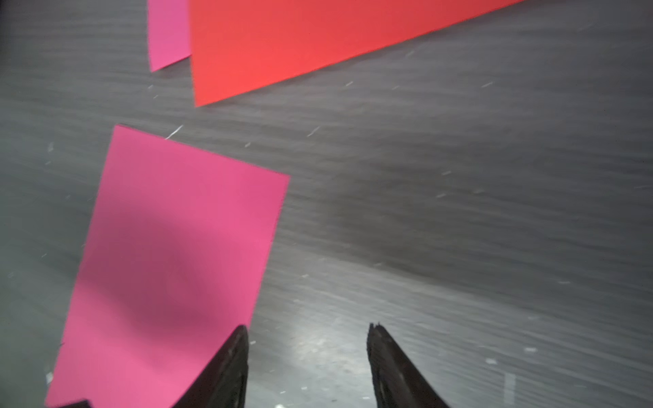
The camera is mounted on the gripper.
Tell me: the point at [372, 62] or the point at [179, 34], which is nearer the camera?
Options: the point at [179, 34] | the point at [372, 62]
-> the point at [372, 62]
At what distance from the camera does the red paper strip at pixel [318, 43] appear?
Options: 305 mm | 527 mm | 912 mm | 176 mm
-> 176 mm
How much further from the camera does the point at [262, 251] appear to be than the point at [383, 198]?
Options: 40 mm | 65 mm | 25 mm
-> 25 mm
